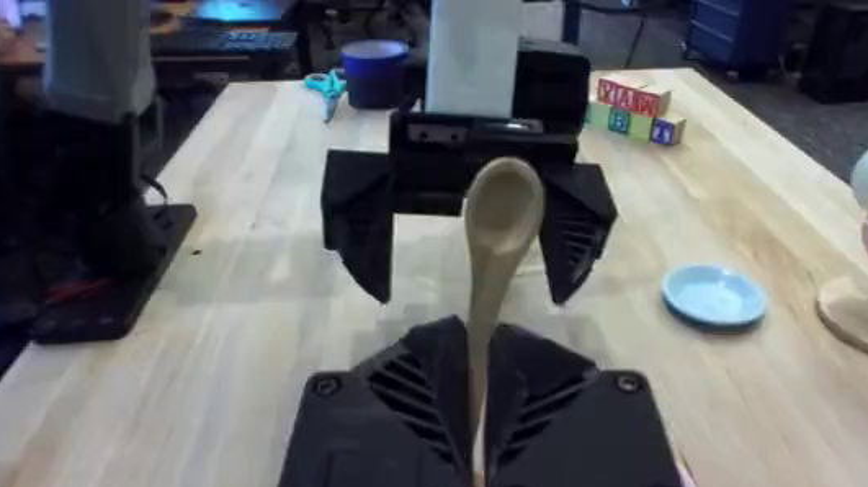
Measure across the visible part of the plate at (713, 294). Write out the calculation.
Physical size ≈ 8.0 cm
Edges: (662, 295), (764, 295)
Size in the image = 764 − 662 = 102 px
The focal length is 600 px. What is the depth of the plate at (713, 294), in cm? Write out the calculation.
Distance from the camera = focal length × physical size / size in the image = 600 × 8.0 / 102 = 47.1 cm
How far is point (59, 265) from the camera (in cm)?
50.5
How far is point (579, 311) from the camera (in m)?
0.478
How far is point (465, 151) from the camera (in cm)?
38.6
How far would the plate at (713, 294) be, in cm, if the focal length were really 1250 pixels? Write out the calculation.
Distance from the camera = focal length × physical size / size in the image = 1250 × 8.0 / 102 = 98.0 cm
